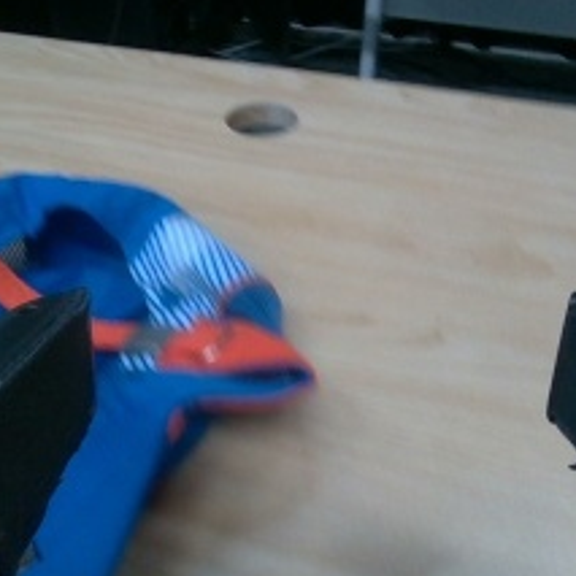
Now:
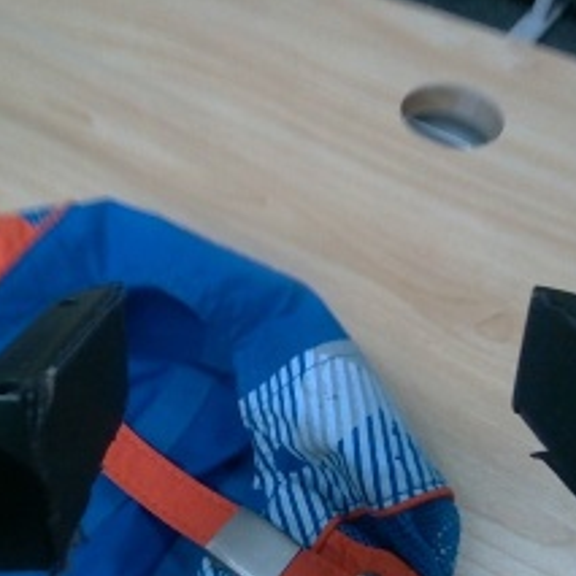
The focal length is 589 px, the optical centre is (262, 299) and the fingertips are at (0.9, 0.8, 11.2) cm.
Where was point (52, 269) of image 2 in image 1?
out of view
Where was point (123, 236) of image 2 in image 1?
[35, 192]
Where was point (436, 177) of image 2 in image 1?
[257, 155]
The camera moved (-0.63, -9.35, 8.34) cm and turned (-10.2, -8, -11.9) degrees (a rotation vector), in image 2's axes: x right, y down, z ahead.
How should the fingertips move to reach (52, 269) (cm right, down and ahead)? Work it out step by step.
Match in image 1: out of view, so can't triangulate
Depth by eye ≈ 16.8 cm
Right of the camera = (x - centre x) × depth / focal length = (52 - 262) × 16.8 / 589 = -6.0 cm
Down from the camera = (y - centre y) × depth / focal length = (269 - 299) × 16.8 / 589 = -0.9 cm
From the fingertips = (right, down, depth) - fingertips = (-6.0, -0.9, 16.8) - (0.9, 0.8, 11.2) = (-6.9, -1.7, 5.6) cm
Between the fingers? no
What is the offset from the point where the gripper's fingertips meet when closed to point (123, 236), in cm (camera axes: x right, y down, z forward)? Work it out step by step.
Match in image 1: (35, 192)
Lens distortion: small
Without the rotation = (35, 192) rotated by (10.2, 8, 11.9) degrees = (153, 49)
Shift in y = 49 - 236 = -187 px
Pixels from centre = 49 - 299 = -250 px
Depth = (focal length × move down - pixels from centre × move ahead) / shift = (589 × (-9.35) - (-250) × 8.34) / (-187) = (-5507.15 - (-2085)) / (-187) = -3422.15 / (-187) = 18.3 cm
Right of the camera = (x - centre x) × depth / focal length = (123 - 262) × 18.3 / 589 = -4.3 cm
Down from the camera = (y - centre y) × depth / focal length = (236 - 299) × 18.3 / 589 = -2.0 cm
From the fingertips = (right, down, depth) - fingertips = (-4.3, -2.0, 18.3) - (0.9, 0.8, 11.2) = (-5.2, -2.8, 7.1) cm
Between the fingers? no
